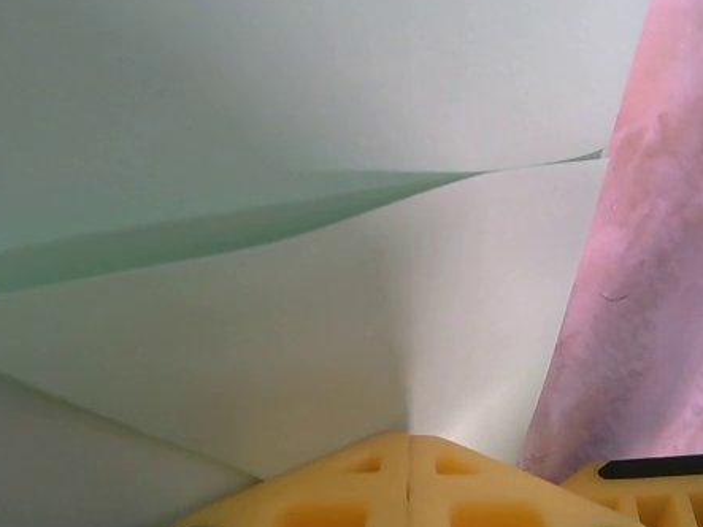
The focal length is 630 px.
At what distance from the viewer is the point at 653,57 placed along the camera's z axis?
0.10 meters

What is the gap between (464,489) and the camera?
0.238 feet

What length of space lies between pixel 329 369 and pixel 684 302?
0.12m

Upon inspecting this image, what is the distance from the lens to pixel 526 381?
112 millimetres

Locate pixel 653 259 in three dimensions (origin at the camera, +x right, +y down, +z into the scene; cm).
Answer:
(6.6, -0.1, 13.2)

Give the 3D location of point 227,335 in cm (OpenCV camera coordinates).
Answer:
(-1.2, 0.7, 6.4)

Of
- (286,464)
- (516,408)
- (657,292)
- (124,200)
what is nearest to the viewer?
(124,200)

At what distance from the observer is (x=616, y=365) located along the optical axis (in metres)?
0.14

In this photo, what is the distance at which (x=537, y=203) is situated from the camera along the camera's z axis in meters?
0.09

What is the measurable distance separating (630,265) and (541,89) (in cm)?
5.9

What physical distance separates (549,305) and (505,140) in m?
0.04

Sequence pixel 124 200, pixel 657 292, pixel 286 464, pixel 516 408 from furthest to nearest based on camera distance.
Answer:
pixel 657 292 > pixel 516 408 > pixel 286 464 > pixel 124 200

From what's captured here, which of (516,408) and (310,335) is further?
(516,408)

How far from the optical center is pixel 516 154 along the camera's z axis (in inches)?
3.28

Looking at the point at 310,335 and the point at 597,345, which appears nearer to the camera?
the point at 310,335

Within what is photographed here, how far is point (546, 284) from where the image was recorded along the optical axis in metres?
0.10

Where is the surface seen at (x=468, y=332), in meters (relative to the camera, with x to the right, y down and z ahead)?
(0.017, 0.010, 0.092)

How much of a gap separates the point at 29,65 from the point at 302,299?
34 millimetres

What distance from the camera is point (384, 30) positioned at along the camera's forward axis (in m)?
0.06

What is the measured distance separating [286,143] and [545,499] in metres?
0.05

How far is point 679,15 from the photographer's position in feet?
0.32
